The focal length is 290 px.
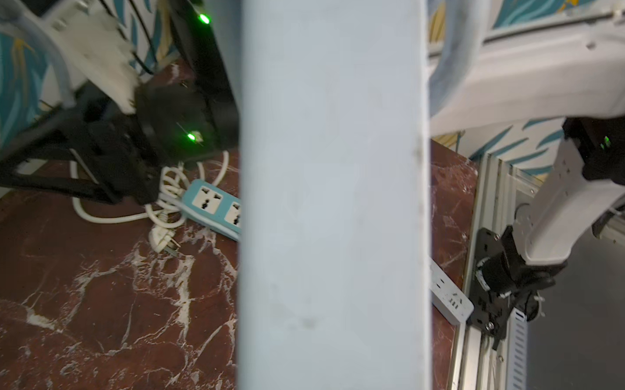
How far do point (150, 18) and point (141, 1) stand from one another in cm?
3.2

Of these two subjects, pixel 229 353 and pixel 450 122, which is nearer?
pixel 450 122

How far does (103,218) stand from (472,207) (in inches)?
27.15

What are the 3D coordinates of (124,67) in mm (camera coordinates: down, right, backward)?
(-84, -133, -221)

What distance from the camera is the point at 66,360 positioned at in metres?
0.360

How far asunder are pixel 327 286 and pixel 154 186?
23.0 cm

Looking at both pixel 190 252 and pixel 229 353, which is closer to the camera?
pixel 229 353

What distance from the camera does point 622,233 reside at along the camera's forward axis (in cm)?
68.4

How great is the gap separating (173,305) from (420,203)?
17.57 inches

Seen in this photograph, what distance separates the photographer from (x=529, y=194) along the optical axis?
68.9 cm

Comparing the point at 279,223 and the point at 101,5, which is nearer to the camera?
the point at 279,223

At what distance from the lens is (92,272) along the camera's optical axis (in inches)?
16.34

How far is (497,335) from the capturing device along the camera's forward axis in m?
0.473

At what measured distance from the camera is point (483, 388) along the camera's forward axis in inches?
17.39

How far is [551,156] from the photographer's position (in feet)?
2.202

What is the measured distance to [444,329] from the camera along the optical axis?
479 millimetres

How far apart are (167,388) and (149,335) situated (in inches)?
2.66

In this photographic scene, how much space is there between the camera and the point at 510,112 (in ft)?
0.709

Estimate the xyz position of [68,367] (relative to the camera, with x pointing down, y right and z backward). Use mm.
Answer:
(197, -294, -357)

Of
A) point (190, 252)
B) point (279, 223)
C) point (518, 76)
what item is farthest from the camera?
point (190, 252)

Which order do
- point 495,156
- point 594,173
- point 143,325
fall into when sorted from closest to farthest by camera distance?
point 594,173 < point 143,325 < point 495,156

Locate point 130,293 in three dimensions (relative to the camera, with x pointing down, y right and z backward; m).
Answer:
(0.128, -0.251, -0.412)

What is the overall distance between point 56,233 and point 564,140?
63.6 cm
